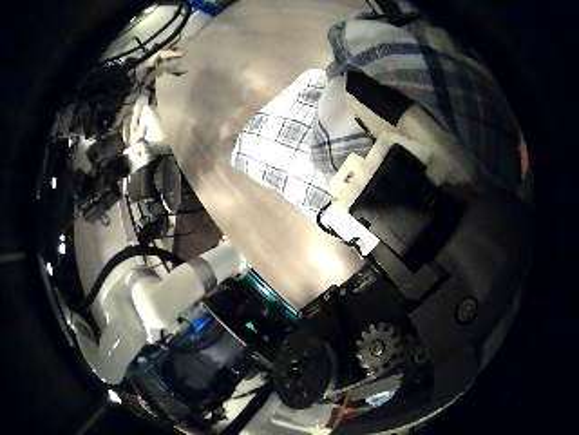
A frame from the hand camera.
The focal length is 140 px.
Depth to the spot at <248, 261>, please.
[1] 60.2 cm
[2] 28.9 cm
Answer:
2
Distance of the spot at <203, 145> from the lens?
[1] 13.7 cm
[2] 27.5 cm
Answer:
2
Of the two, the spot at <265, 205> and the spot at <286, 189>, which is closest to the camera?
[1] the spot at <265, 205>
[2] the spot at <286, 189>
Answer:
2
In this image, which is closer: the spot at <310, 245> or the spot at <268, 267>?
[1] the spot at <268, 267>
[2] the spot at <310, 245>
Answer:
2
